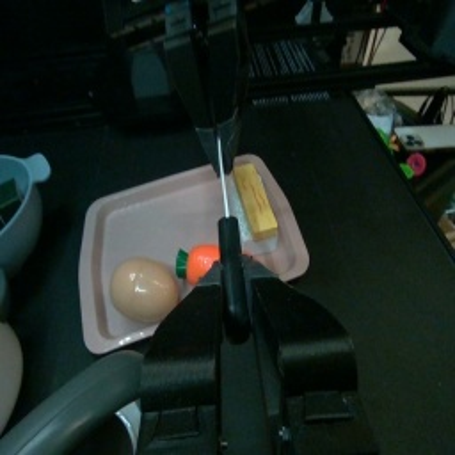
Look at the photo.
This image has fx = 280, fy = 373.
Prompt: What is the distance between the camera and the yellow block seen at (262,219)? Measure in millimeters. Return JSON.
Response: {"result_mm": 319}

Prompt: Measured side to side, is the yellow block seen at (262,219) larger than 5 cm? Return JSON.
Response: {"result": false}

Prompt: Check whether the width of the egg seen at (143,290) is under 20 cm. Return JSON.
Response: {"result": true}

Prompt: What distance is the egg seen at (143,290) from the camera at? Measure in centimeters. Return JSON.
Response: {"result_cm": 26.8}

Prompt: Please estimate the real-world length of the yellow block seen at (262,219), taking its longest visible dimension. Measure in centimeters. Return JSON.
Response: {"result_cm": 9.1}

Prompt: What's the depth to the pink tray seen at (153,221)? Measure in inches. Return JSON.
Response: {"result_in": 14.5}

